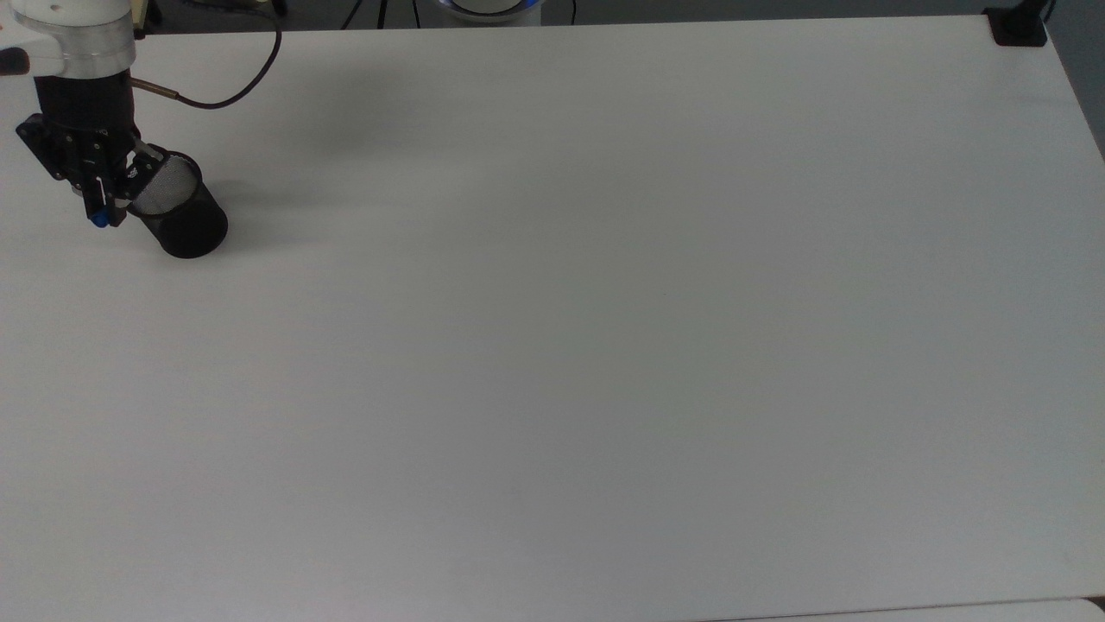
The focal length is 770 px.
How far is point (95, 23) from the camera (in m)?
0.609
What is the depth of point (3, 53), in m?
0.594
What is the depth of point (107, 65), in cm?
63.7
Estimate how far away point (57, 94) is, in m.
0.646
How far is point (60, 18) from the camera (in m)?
0.594
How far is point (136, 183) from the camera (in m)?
0.732
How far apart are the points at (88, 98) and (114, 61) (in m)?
0.041
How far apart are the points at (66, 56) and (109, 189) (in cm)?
15.7
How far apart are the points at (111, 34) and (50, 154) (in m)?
0.168
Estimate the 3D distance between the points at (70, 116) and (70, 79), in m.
0.031
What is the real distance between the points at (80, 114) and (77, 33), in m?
0.080
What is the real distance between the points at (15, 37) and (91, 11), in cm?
5.8
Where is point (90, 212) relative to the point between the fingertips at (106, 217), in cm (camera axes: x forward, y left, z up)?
-1.5, 0.7, 0.2
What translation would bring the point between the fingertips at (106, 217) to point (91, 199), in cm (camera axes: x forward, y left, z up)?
-2.1, 0.2, 1.4
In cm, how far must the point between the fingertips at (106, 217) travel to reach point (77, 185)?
4.8
